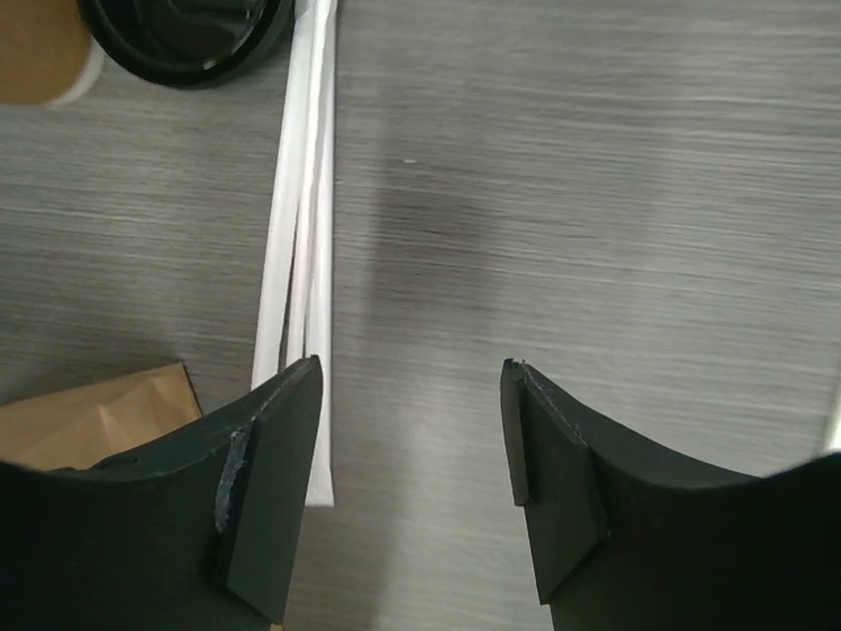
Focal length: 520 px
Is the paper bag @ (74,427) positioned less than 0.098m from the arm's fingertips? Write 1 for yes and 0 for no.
0
